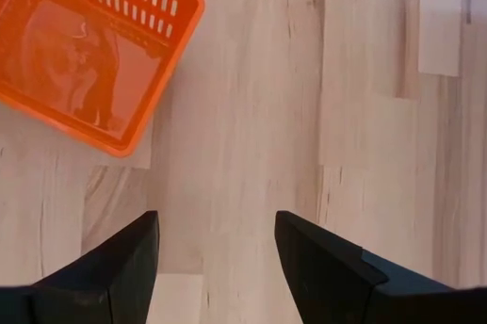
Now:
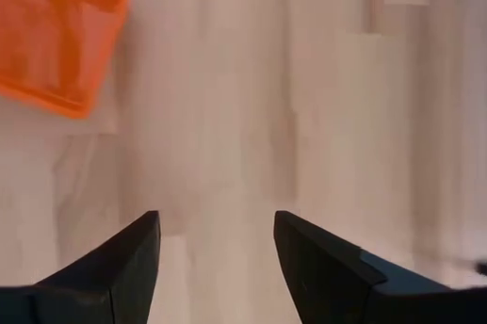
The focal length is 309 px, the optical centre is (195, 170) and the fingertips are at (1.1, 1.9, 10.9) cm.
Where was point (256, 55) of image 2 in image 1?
[290, 109]
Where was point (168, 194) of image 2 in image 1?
[190, 226]
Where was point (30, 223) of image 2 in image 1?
[57, 244]
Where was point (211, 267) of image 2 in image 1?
[226, 308]
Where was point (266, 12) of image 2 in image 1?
[302, 71]
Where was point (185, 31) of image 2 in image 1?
[224, 83]
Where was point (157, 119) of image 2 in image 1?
[189, 159]
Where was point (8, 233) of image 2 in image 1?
[36, 251]
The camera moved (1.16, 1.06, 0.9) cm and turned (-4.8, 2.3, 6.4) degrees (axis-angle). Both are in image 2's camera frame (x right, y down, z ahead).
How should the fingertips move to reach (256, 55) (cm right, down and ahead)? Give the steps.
In image 1: (290, 109)
Lens distortion: small
Without the rotation = (290, 109) rotated by (4.8, -2.3, -6.4) degrees = (270, 73)
Shift in y = 73 - 55 = 18 px
Pixels from centre = 73 - 170 = -97 px
Depth = (focal length * move down - pixels from centre * move ahead) / shift = (309 * 1.06 - (-97) * 0.9) / 18 = (327.54 - (-87.3)) / 18 = 414.84 / 18 = 23.0 cm
Right of the camera = (x - centre x) * depth / focal length = (256 - 195) * 23.0 / 309 = 4.5 cm
Down from the camera = (y - centre y) * depth / focal length = (55 - 170) * 23.0 / 309 = -8.6 cm
From the fingertips = (right, down, depth) - fingertips = (4.5, -8.6, 23.0) - (1.1, 1.9, 10.9) = (3.4, -10.5, 12.1) cm
Would closing now pinch that exact spot? no
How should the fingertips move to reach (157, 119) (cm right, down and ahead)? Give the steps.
In image 1: (189, 159)
Lens distortion: small
Without the rotation = (189, 159) rotated by (4.8, -2.3, -6.4) degrees = (174, 134)
Shift in x = 174 - 157 = 17 px
Pixels from centre = 174 - 195 = -21 px
Depth = (focal length * move right - pixels from centre * move ahead) / shift = (309 * 1.16 - (-21) * 0.9) / 17 = (358.44 - (-18.9)) / 17 = 377.34 / 17 = 22.2 cm
Right of the camera = (x - centre x) * depth / focal length = (157 - 195) * 22.2 / 309 = -2.7 cm
Down from the camera = (y - centre y) * depth / focal length = (119 - 170) * 22.2 / 309 = -3.7 cm
From the fingertips = (right, down, depth) - fingertips = (-2.7, -3.7, 22.2) - (1.1, 1.9, 10.9) = (-3.8, -5.6, 11.3) cm
Would closing now pinch that exact spot? no
